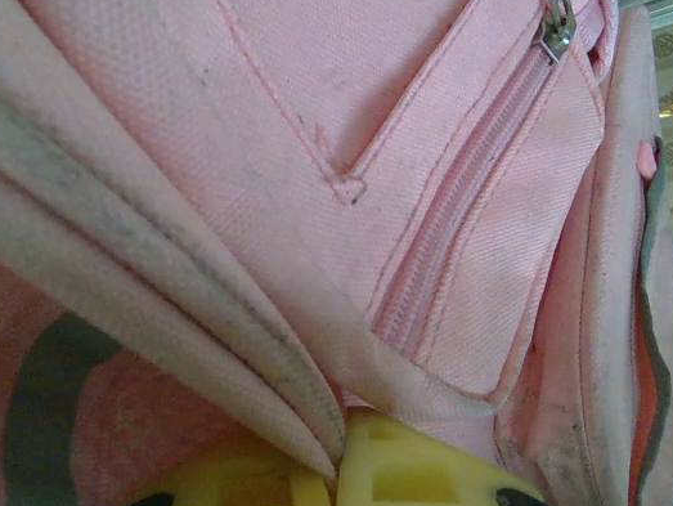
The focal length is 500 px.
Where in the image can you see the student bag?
(335, 137)

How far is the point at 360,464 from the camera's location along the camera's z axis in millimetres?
70

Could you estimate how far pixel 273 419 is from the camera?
66mm

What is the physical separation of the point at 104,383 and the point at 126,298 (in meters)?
0.022

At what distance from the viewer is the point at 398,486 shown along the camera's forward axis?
7.1cm

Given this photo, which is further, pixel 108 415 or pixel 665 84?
pixel 665 84

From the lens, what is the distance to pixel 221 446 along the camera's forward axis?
7.5cm

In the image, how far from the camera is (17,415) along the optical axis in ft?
0.217

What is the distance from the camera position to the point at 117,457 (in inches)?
2.86

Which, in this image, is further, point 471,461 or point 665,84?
point 665,84

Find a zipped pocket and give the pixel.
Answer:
[489,200]

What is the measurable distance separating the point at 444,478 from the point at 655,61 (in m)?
0.738

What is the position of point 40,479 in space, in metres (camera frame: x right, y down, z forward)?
(-0.040, 0.031, 0.067)

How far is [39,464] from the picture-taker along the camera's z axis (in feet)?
0.221

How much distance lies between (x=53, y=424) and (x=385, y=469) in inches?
1.85

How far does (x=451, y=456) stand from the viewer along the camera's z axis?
7.2 cm

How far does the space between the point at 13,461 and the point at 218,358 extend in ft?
0.105

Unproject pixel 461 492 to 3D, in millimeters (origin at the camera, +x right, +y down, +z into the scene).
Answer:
(16, 30, 63)

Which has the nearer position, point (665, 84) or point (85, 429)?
point (85, 429)
